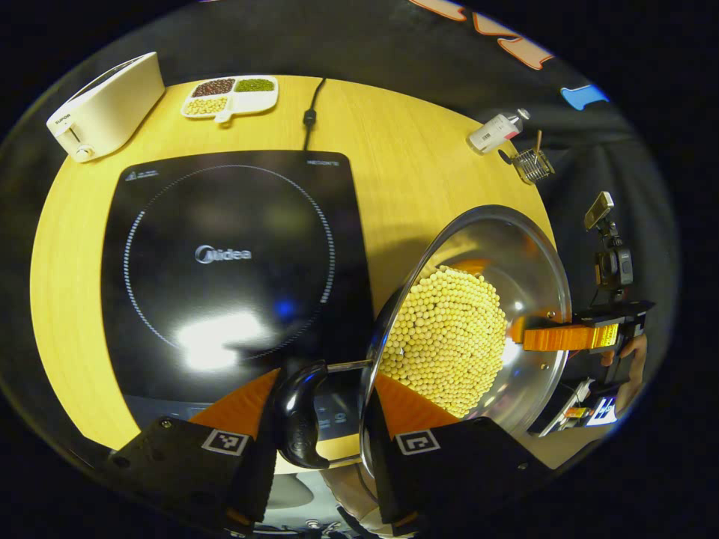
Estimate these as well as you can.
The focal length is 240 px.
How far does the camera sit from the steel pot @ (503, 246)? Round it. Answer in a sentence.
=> The distance between the lens and the steel pot @ (503, 246) is 0.19 meters.
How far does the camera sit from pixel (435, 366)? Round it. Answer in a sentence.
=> The distance between the lens and pixel (435, 366) is 0.19 meters.
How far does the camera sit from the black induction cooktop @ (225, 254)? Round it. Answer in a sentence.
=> The distance between the lens and the black induction cooktop @ (225, 254) is 0.18 meters.
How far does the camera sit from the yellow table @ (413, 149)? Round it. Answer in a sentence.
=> The distance between the lens and the yellow table @ (413, 149) is 0.37 meters.
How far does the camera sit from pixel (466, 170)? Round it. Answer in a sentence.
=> The distance between the lens and pixel (466, 170) is 0.42 meters.
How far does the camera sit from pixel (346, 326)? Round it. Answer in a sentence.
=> The distance between the lens and pixel (346, 326) is 0.21 meters.
